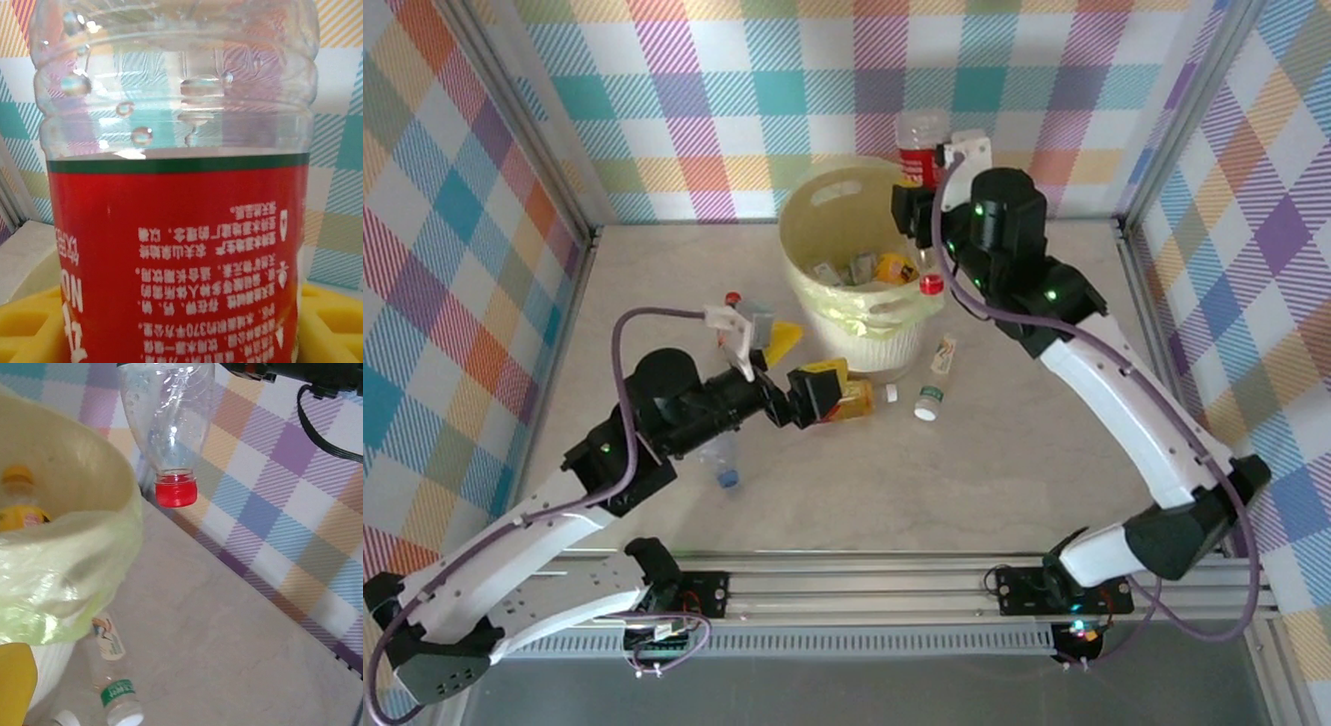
fingers closest to the yellow-green liner located at (34, 582) or the orange-filled bottle located at (16, 499) ... The yellow-green liner
